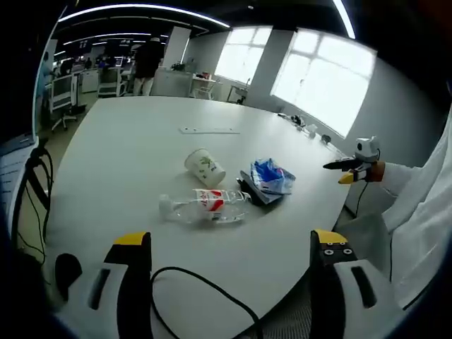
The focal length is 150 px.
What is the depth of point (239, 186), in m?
0.395
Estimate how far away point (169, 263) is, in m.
0.185
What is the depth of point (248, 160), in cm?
51.8
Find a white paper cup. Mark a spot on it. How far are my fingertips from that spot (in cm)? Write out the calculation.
Where the fingertips would meet: at (227, 225), depth ~ 12.4 cm
White paper cup: at (200, 162), depth ~ 33.1 cm
Forward = object depth - fingertip depth = 33.1 - 12.4 = 20.7 cm
Right of the fingertips ~ -6.6 cm
Down from the fingertips ~ -6.2 cm
Straight-line distance = sqrt(forward**2 + right**2 + down**2) = sqrt(20.7**2 + (-6.6)**2 + (-6.2)**2) = 22.6 cm
